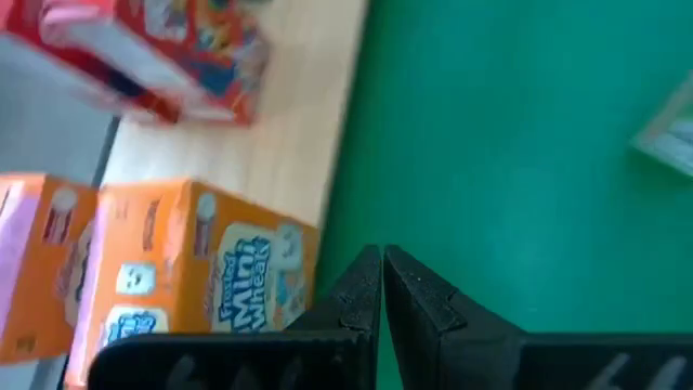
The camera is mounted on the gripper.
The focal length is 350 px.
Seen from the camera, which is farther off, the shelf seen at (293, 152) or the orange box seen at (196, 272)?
the shelf
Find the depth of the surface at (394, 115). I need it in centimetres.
28 cm
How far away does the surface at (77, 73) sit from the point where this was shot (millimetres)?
205 mm
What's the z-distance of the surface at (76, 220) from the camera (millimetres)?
149 mm
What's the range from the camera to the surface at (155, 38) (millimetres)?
171 mm
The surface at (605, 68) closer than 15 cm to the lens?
no
